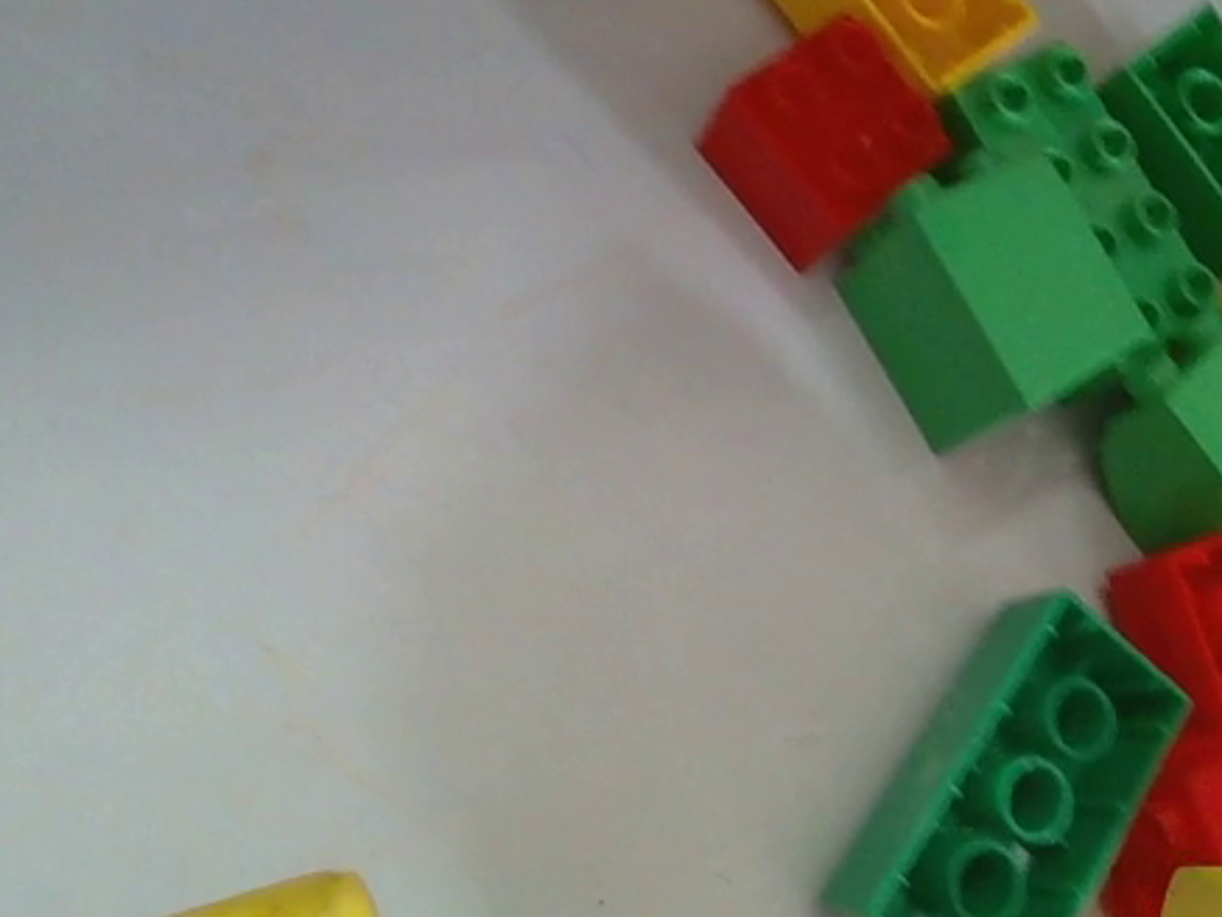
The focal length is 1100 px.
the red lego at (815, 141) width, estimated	4 centimetres
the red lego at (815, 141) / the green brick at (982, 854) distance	12 centimetres
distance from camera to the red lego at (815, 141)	19 centimetres
